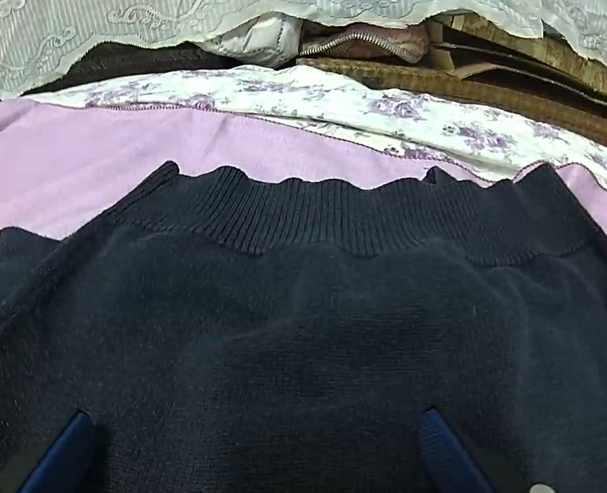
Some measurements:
> What's the distance from my viewpoint to the point at (47, 256)? Roughly is fine.
162 mm
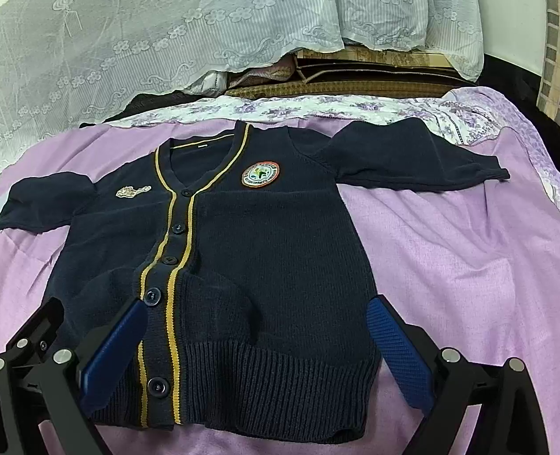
> What's the distance from my viewpoint to the point at (234, 360)? Roughly is fine.
154 mm
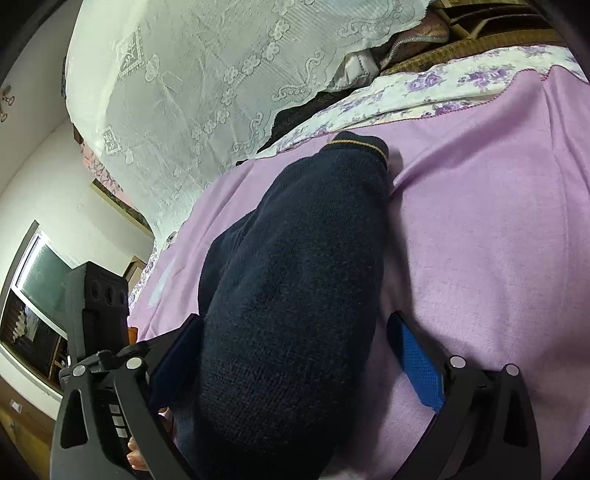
> What's the distance from my viewpoint to the point at (289, 379)? Roughly is fine.
69 mm
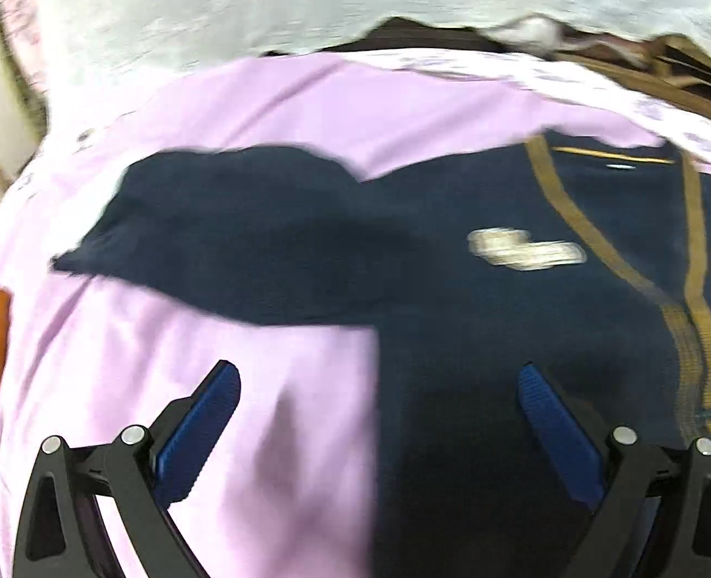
> What's the distance from my viewpoint to the point at (367, 417)? Roughly is fine.
145 mm
